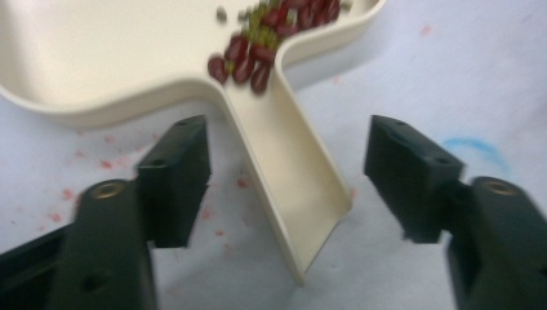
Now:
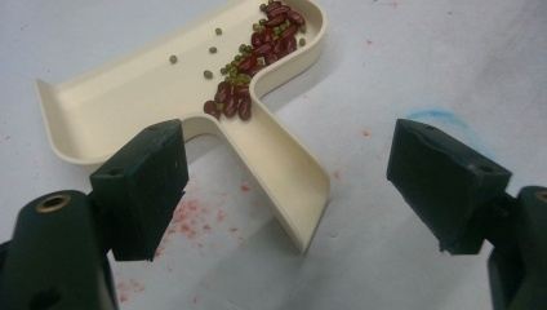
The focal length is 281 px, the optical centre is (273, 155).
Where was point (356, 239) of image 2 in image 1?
[359, 276]
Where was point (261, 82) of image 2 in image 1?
[290, 51]
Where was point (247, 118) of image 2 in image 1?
[260, 91]
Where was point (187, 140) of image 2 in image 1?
[179, 100]
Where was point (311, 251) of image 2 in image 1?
[308, 280]
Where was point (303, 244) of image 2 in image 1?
[301, 272]
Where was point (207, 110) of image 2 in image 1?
[211, 68]
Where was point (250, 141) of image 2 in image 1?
[259, 123]
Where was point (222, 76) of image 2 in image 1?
[239, 23]
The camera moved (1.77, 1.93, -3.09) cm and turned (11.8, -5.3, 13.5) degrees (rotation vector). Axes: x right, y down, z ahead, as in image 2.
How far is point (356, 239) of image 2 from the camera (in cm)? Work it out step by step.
Match in image 1: (359, 276)
Lens distortion: small
Corrected for the turn = (359, 276) rotated by (-11.8, 5.3, -13.5) degrees = (438, 327)
Disparity in y = 327 - 239 = 88 px
Pixels from centre = 327 - 155 = 172 px
Depth = (focal length * move down - pixels from centre * move ahead) / disparity = (281 * 1.93 - 172 * (-3.09)) / 88 = (542.33 - (-531.48)) / 88 = 1073.81 / 88 = 12.2 cm
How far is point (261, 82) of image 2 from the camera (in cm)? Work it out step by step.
Match in image 1: (290, 51)
Lens distortion: small
Corrected for the turn = (290, 51) rotated by (-11.8, 5.3, -13.5) degrees = (297, 108)
Disparity in x = 297 - 261 = 36 px
Pixels from centre = 297 - 273 = 24 px
Depth = (focal length * move right - pixels from centre * move ahead) / disparity = (281 * 1.77 - 24 * (-3.09)) / 36 = (497.37 - (-74.16)) / 36 = 571.53 / 36 = 15.9 cm
